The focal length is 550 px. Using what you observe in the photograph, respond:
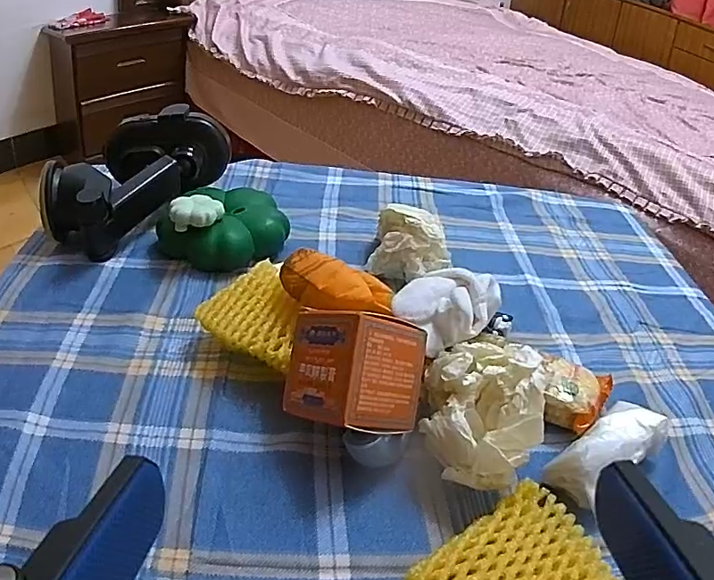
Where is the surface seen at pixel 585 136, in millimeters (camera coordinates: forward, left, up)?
(931, -422, 290)

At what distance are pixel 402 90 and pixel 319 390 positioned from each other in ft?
3.385

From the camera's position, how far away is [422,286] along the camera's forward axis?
281 millimetres

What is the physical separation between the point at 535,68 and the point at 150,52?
120.9 centimetres

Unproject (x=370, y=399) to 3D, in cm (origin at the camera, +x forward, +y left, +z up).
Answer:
(22.7, -0.6, -4.6)

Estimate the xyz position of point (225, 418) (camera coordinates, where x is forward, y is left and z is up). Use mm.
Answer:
(266, 67, -64)

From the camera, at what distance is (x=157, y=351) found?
0.300 m

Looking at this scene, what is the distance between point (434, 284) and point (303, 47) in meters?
1.312

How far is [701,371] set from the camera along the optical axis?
0.325 meters

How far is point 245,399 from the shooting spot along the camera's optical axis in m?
0.279

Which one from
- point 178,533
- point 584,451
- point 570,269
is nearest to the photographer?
point 178,533

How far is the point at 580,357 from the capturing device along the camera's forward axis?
1.081 ft

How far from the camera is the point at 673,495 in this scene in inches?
9.46

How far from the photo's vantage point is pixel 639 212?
0.833 meters

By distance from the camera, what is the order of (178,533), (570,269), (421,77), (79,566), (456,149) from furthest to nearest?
1. (421,77)
2. (456,149)
3. (570,269)
4. (178,533)
5. (79,566)

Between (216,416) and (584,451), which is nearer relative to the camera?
(584,451)

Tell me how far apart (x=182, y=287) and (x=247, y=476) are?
155mm

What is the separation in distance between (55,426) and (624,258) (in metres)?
0.450

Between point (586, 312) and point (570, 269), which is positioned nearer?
point (586, 312)

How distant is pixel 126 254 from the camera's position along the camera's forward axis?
0.378 metres

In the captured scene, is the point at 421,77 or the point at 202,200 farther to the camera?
the point at 421,77

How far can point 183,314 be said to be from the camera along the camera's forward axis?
1.079 feet

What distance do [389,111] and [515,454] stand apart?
1.028m
